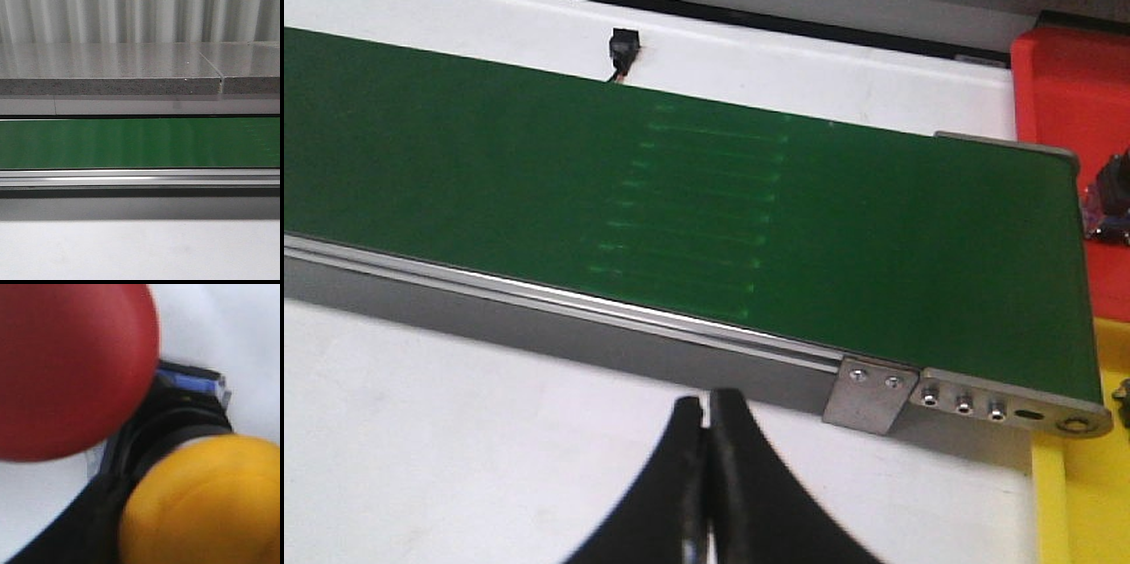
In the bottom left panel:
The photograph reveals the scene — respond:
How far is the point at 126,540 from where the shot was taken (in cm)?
10.8

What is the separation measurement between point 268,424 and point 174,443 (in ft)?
0.23

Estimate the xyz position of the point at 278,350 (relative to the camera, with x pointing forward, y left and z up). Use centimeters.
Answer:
(17.7, -4.2, 2.2)

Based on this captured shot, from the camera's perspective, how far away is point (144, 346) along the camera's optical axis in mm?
90

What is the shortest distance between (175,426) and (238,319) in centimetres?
5.2

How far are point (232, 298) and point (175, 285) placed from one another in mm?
18

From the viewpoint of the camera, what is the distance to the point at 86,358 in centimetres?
8.8

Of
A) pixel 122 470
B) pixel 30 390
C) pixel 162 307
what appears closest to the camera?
pixel 30 390

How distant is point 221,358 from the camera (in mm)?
175

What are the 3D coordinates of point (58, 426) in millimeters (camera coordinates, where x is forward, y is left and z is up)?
(91, 12, 0)

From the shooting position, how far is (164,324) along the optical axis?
0.17m

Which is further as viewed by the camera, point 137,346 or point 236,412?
point 236,412

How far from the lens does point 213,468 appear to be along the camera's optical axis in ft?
0.34

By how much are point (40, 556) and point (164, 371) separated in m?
0.08

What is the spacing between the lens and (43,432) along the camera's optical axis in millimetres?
91

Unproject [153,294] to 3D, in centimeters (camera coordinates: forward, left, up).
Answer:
(16.5, -0.4, 3.6)

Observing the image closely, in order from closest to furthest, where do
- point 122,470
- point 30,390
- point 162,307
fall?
1. point 30,390
2. point 122,470
3. point 162,307

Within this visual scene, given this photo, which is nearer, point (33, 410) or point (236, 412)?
point (33, 410)

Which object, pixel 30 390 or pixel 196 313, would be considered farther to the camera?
pixel 196 313

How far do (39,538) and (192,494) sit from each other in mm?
26

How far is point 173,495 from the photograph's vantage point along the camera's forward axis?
102 mm

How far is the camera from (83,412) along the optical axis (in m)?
0.09
